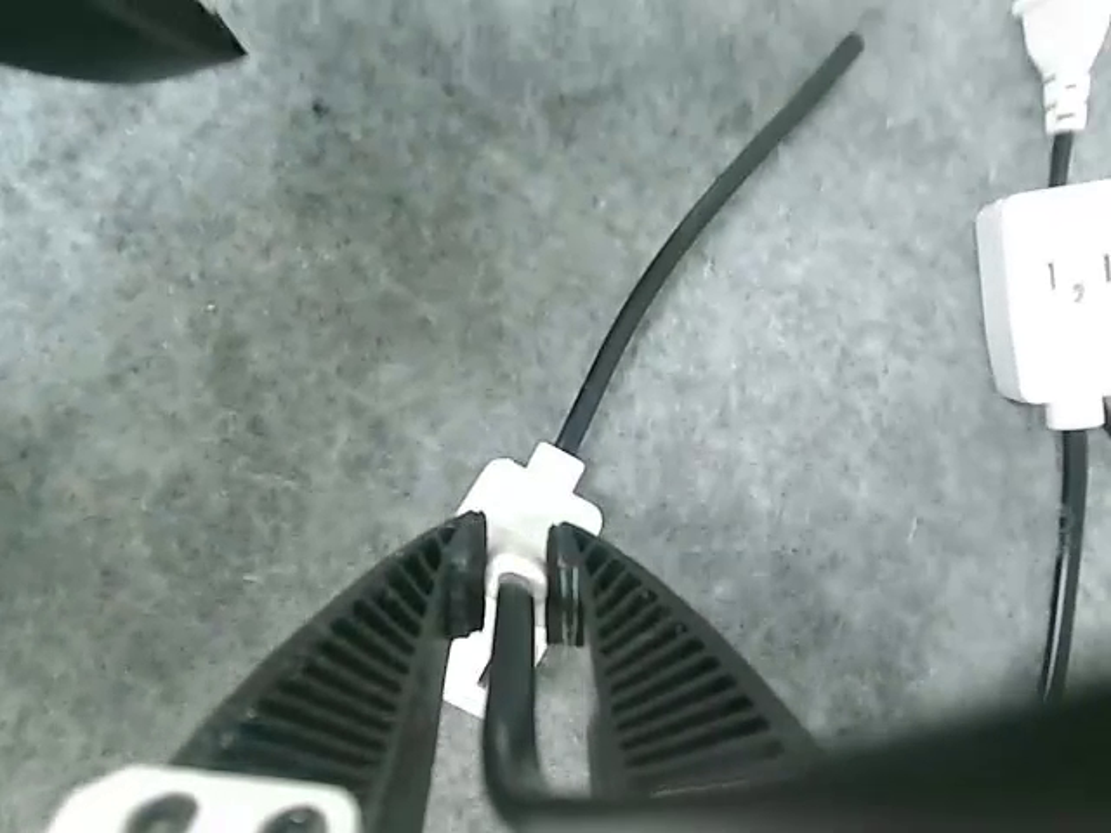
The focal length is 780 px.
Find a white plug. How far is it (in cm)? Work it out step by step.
Location: (1044, 242)
Endpoints: (1043, 190), (1043, 403)
Apparent size = 403 − 190 = 213 px
Real size ≈ 5.1 cm
Distance = focal length × real size / apparent size = 780 × 5.1 / 213 = 18.7 cm
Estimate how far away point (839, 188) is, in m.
0.199
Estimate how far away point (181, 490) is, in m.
0.171
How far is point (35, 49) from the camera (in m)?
0.106
